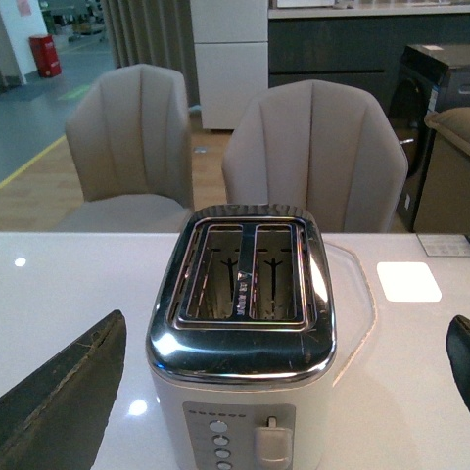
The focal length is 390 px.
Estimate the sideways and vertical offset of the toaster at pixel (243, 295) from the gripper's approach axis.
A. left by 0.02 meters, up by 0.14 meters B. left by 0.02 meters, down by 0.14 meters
B
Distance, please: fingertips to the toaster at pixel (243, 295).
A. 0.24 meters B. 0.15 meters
A
